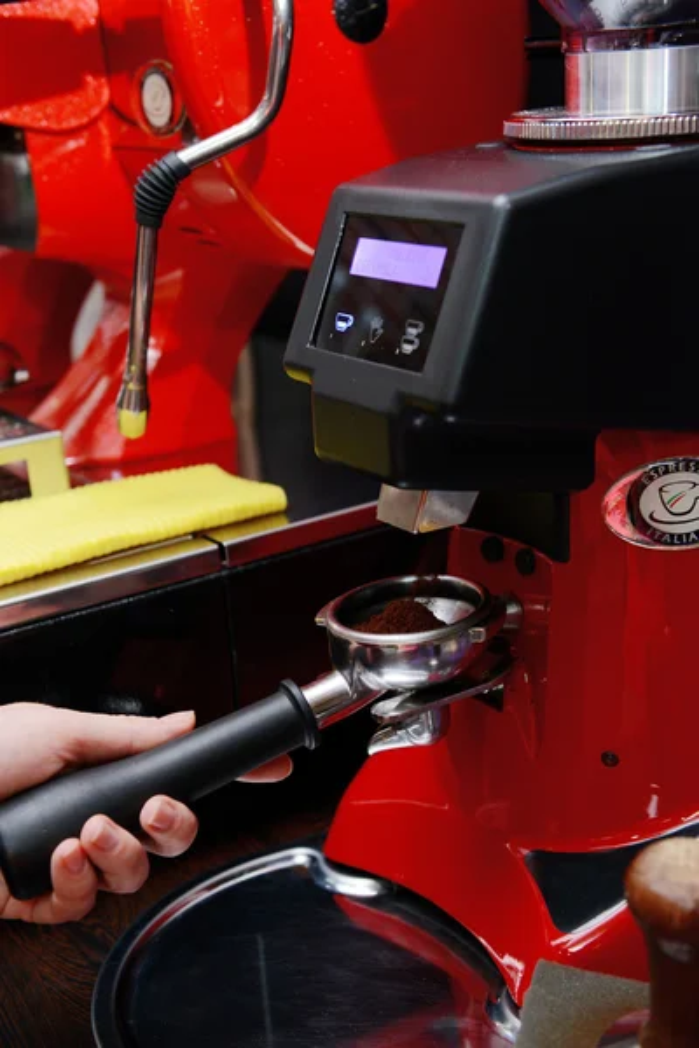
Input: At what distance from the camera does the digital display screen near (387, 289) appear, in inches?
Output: 31.1
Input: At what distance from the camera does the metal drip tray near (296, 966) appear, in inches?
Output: 37.7
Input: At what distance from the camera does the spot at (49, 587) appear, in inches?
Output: 41.8
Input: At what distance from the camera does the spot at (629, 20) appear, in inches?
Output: 31.6
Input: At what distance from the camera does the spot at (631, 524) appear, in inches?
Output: 34.1
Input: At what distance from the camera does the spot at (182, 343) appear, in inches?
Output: 50.9
